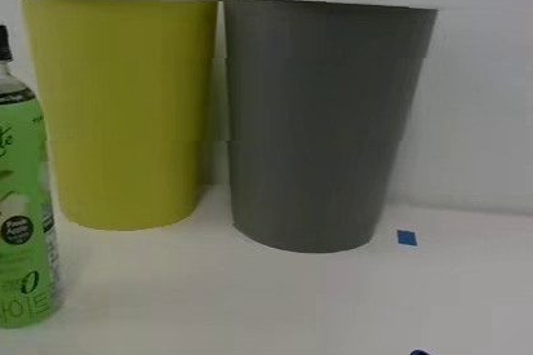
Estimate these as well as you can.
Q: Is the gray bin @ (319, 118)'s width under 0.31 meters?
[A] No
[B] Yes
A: B
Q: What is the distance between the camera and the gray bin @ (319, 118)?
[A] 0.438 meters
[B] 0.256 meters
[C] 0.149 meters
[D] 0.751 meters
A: A
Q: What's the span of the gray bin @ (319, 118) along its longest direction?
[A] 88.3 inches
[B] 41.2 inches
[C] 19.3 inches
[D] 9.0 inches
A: D
